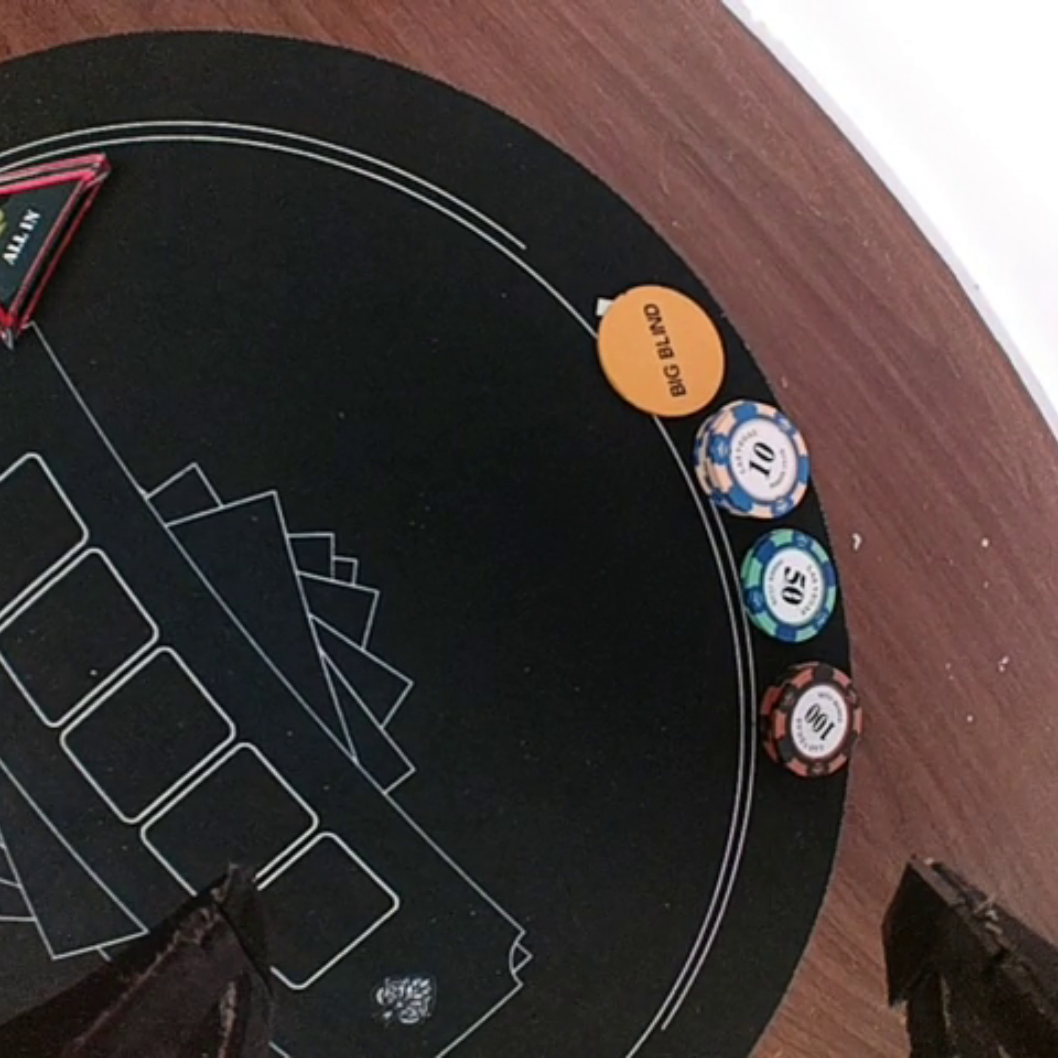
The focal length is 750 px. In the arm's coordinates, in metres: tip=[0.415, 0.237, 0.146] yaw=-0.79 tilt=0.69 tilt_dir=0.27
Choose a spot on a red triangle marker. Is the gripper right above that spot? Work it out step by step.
Red triangle marker: at (3, 225)
Where the gripper would land: (421, 782)
Error right in the image ≈ -0.149 m
Error up in the image ≈ 0.164 m
Image right, in the arm's axes = (cos(yaw), sin(yaw)) = (cos(-0.79), sin(-0.79)) = (0.704, -0.710)
Image up, in the arm's axes = (-sin(yaw), cos(yaw)) = (0.710, 0.704)
Move = error right · image right + error up · image up = -0.149 · (0.704, -0.710) + 0.164 · (0.710, 0.704) = (0.012, 0.221) m
Target = tip + move = (0.415, 0.237) + (0.012, 0.221) = (0.427, 0.458) m
Distance to move = √(0.012² + 0.221²) = 0.221 m
Lined up (within 0.02 m)? 0.221 ≥ 0.02, so no
